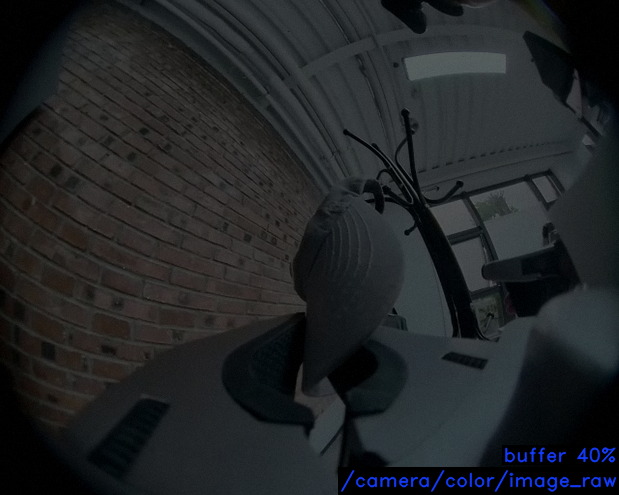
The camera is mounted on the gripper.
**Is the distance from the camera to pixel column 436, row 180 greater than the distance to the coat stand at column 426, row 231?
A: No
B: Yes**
B: Yes

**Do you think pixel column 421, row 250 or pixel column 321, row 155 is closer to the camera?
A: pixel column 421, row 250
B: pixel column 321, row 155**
B: pixel column 321, row 155

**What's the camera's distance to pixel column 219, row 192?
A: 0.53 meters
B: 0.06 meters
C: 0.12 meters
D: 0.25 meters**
A: 0.53 meters

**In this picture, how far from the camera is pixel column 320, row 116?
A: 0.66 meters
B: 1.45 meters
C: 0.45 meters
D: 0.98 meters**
D: 0.98 meters

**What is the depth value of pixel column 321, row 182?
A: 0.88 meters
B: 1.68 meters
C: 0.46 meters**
B: 1.68 meters

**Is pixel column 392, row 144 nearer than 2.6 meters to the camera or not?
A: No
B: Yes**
B: Yes

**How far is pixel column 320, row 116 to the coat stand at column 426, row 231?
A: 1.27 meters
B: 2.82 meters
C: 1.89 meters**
A: 1.27 meters

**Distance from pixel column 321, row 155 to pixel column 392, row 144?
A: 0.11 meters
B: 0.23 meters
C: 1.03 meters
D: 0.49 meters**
C: 1.03 meters

